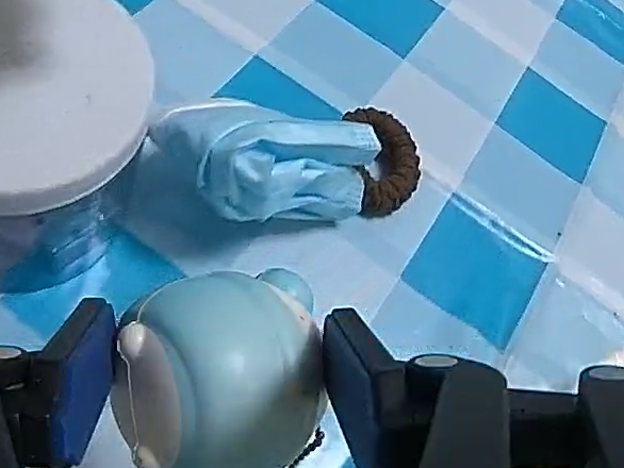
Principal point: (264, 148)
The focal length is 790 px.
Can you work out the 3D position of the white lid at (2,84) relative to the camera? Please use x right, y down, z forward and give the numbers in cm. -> -7.1, -1.8, 24.9
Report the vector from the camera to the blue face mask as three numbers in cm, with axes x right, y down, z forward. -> 1.2, 0.8, 27.2
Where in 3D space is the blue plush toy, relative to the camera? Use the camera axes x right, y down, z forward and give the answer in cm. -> -0.1, 3.8, 12.3
